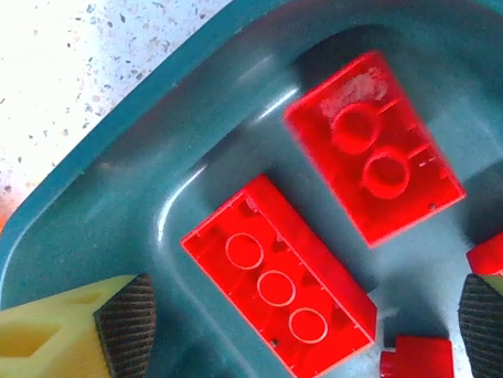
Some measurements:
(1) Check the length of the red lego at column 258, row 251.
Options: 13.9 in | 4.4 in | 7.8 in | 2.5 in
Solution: 2.5 in
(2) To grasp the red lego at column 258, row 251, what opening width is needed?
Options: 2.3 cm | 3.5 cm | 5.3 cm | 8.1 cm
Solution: 3.5 cm
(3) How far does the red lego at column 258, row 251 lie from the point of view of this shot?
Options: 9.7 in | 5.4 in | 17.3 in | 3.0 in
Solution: 5.4 in
